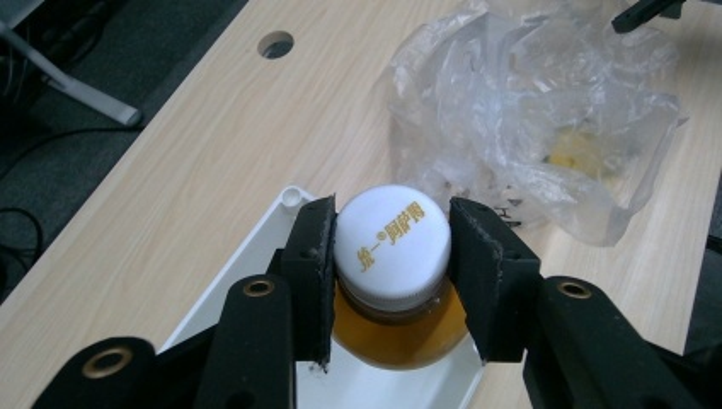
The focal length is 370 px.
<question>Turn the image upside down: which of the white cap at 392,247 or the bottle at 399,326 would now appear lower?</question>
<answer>the white cap</answer>
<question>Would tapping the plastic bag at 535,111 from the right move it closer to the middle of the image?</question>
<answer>yes</answer>
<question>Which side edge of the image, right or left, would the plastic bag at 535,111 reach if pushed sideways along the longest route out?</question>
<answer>left</answer>
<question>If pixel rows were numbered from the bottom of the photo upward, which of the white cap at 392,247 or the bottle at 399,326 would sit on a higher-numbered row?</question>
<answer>the white cap</answer>
